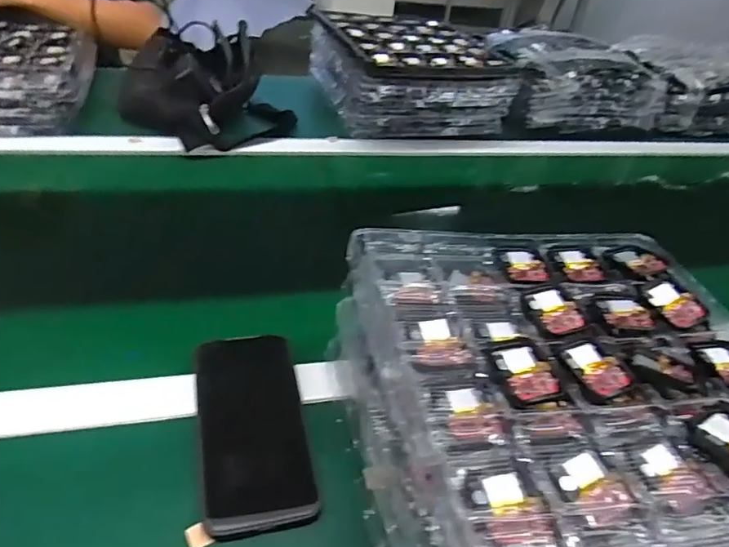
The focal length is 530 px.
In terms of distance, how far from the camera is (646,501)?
0.889 feet

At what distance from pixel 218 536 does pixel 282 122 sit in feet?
2.063

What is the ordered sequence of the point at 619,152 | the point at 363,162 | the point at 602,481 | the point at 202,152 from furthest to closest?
the point at 619,152
the point at 363,162
the point at 202,152
the point at 602,481

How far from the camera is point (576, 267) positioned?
42.9cm

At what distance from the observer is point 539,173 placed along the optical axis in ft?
3.331

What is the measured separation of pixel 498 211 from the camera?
3.319 feet

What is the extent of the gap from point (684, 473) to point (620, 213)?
87.7 cm

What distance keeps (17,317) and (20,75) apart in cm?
38.3

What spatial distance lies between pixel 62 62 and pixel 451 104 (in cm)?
56.7

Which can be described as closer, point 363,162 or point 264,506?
point 264,506

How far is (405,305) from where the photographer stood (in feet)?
1.208

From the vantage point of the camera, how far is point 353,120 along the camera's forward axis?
817mm

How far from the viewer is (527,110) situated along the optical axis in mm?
913

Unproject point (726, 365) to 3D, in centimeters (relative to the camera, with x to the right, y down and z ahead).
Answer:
(23.9, 6.1, 35.6)

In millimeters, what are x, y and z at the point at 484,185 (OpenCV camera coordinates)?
(221, -162, 989)

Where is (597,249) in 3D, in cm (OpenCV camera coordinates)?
(19.6, -2.0, 45.1)

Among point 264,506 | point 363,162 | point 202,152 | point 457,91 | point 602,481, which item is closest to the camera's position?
point 602,481

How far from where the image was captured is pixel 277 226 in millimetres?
915

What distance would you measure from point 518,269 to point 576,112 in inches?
25.64

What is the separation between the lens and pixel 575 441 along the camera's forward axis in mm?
295

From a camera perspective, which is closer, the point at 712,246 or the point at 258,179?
the point at 258,179

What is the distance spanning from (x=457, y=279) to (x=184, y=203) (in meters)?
0.589
